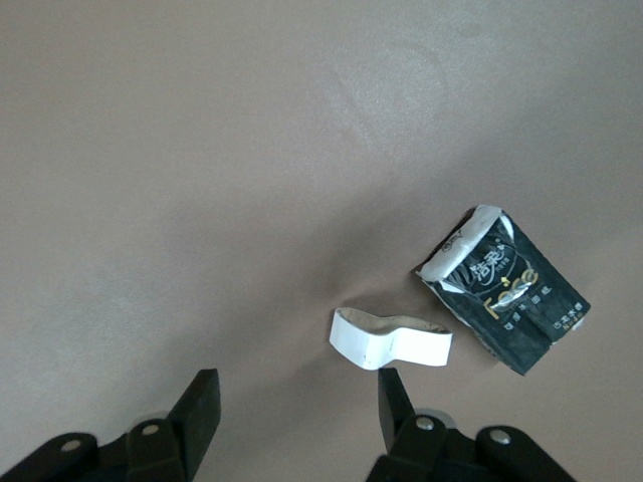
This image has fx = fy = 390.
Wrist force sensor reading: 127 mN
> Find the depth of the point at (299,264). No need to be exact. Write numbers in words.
twenty-two centimetres
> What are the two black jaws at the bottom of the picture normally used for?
Grasping and picking up objects
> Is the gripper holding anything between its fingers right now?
No, there is nothing held between the gripper's fingers.
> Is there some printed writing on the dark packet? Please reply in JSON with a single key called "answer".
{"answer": "yes"}
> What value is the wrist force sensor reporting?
127 mN
